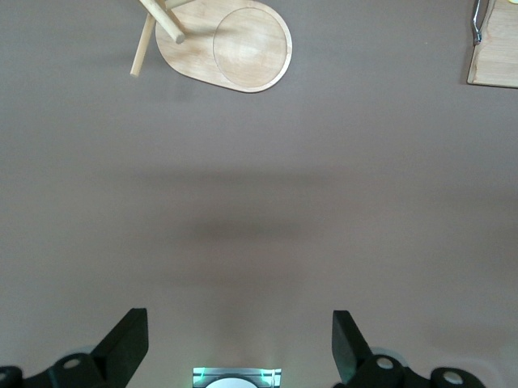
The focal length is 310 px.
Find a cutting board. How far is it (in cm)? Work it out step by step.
Location: (236, 48)
Opposite edges: (158, 46), (291, 46)
Span in the image = 291 − 158 = 133 px
Actual span ≈ 21.6 cm
Distance = focal length × actual span / span in the image = 310 × 21.6 / 133 = 50.3 cm
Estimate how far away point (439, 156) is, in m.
0.58
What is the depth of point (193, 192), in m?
0.58
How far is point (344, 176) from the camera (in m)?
0.58
